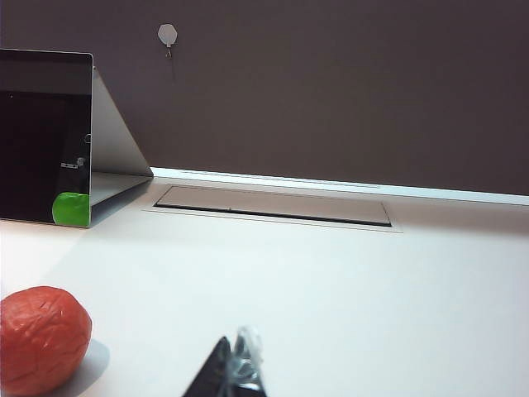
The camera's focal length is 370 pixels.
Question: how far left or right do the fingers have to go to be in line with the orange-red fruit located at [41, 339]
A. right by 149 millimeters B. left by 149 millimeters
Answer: B

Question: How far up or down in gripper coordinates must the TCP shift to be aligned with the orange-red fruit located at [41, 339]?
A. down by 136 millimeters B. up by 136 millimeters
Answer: A

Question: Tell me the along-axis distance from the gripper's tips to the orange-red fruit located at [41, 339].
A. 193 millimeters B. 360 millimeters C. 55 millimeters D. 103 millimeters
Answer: D

